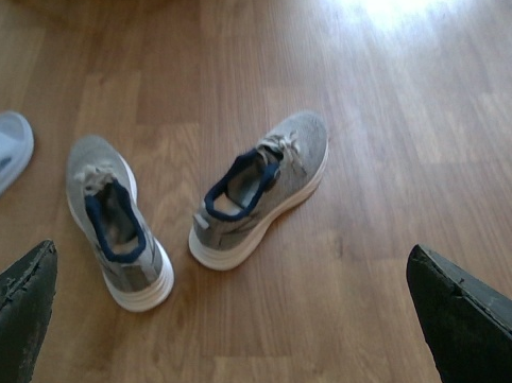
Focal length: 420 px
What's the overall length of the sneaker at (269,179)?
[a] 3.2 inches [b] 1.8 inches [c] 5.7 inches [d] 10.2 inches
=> [d] 10.2 inches
